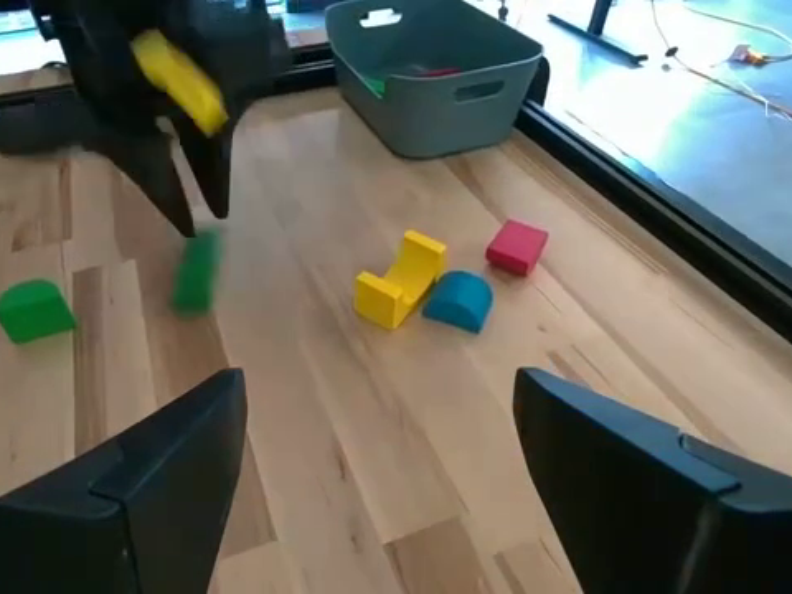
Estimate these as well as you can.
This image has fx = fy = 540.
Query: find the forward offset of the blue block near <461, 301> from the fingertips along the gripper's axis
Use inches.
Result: Around 8.1in.
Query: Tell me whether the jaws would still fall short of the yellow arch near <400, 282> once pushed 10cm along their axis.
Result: Yes.
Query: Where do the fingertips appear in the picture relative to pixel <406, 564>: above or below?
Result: Above.
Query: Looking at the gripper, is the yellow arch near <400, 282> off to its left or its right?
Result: Right.
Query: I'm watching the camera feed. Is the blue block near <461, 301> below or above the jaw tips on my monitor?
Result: Above.
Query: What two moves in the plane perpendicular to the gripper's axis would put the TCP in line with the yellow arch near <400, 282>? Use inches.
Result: 1.2in right, 2.2in down.
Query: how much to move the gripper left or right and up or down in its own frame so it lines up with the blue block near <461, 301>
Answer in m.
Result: 0.064m right, 0.059m down.
